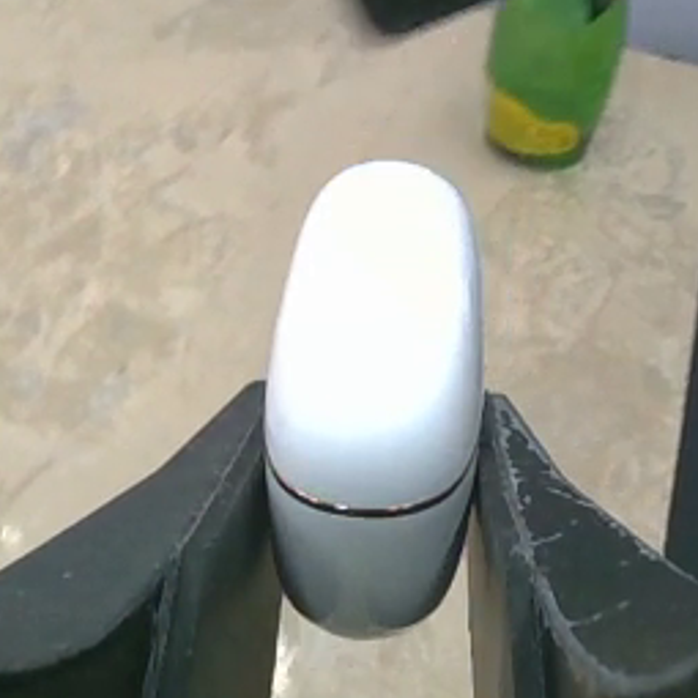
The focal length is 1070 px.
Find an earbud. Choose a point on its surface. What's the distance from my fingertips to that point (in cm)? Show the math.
Where the fingertips would meet: pixel (377, 415), depth ≈ 14.8 cm
Earbud: pixel (379, 351), depth ≈ 10.9 cm
Ahead = object depth - fingertip depth = 10.9 - 14.8 = -3.9 cm
Right of the fingertips ≈ 0.2 cm
Down from the fingertips ≈ -1.3 cm
Total distance = √(ahead² + right² + down²) = √((-3.9)² + 0.2² + (-1.3)²) = 4.1 cm
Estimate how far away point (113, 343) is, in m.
0.45
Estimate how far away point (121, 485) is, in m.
0.40
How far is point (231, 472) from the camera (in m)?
0.11
